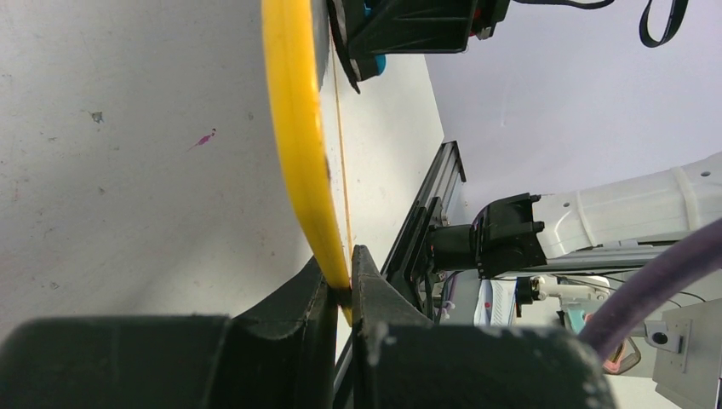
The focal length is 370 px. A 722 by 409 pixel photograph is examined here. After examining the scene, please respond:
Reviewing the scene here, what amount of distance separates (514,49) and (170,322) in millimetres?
707

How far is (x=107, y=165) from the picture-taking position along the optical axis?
0.506 feet

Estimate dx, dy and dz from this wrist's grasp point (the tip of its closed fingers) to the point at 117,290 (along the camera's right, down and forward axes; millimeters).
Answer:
(-96, 17, 3)

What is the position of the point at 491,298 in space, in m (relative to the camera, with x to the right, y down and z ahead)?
(0.309, 0.208, 0.854)

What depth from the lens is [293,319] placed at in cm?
7.5

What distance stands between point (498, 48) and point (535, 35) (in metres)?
0.060

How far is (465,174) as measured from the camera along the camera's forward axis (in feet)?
2.527

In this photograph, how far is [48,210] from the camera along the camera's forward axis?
13.4 centimetres

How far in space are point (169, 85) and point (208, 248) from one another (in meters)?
0.085

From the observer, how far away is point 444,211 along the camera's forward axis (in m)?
0.623

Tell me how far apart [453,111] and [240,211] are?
1.922ft

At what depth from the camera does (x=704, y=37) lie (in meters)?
0.525

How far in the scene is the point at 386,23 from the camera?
9.17 inches

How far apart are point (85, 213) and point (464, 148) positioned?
690 mm

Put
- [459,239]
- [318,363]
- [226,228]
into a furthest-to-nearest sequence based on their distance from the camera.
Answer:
[459,239]
[226,228]
[318,363]

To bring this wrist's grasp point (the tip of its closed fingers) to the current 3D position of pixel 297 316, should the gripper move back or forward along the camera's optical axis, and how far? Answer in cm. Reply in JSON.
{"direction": "back", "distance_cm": 7.2}

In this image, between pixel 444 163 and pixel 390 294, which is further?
pixel 444 163

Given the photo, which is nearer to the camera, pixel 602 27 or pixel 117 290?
pixel 117 290

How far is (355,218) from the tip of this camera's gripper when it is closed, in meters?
0.195

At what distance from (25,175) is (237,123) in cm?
11.2

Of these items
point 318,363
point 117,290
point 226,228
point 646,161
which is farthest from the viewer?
point 646,161

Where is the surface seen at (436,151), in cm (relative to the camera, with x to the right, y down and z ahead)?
(13.3, -9.9, 63.4)

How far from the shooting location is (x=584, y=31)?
1.872ft

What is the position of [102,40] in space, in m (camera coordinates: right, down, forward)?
(-0.111, -0.073, 0.158)

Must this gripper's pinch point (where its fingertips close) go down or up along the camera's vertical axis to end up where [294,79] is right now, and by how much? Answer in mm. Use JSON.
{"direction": "up", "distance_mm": 37}

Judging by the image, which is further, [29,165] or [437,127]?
[437,127]

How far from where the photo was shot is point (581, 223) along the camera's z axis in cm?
40.3
